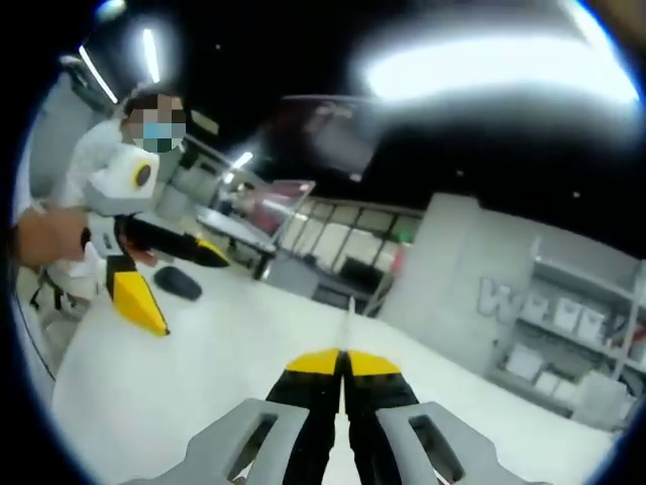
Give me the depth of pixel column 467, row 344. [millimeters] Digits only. 2023
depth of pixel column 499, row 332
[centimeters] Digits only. 182.8
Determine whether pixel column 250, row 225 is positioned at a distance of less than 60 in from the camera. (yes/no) yes
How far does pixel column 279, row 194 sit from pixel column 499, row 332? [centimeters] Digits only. 261.3
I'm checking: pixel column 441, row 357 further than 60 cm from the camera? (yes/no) yes
